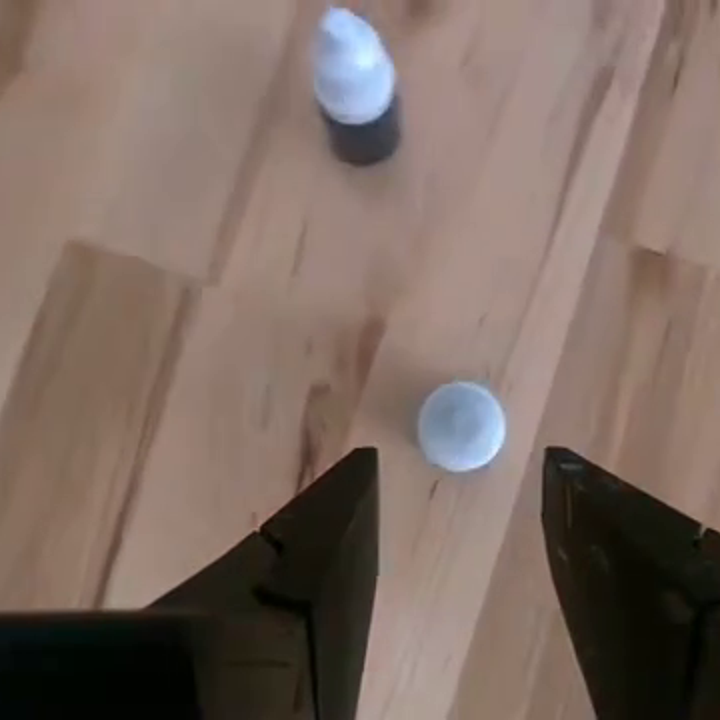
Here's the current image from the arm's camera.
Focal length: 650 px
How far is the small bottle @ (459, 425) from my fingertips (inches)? 0.8 in
